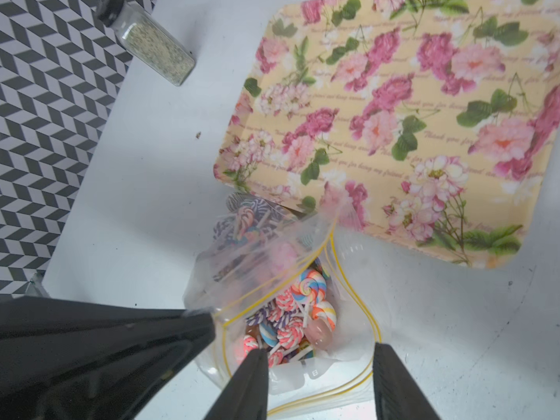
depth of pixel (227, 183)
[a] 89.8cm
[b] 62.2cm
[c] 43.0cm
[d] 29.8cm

d

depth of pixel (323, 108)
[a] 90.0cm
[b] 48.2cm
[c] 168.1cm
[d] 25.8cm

d

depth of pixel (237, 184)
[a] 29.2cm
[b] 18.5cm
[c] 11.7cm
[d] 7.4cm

a

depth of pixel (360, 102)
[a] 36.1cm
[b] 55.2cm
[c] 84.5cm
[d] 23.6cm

d

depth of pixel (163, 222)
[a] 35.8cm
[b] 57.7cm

a

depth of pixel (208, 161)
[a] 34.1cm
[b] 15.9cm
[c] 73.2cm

a

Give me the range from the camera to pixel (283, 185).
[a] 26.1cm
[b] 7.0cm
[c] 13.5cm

a

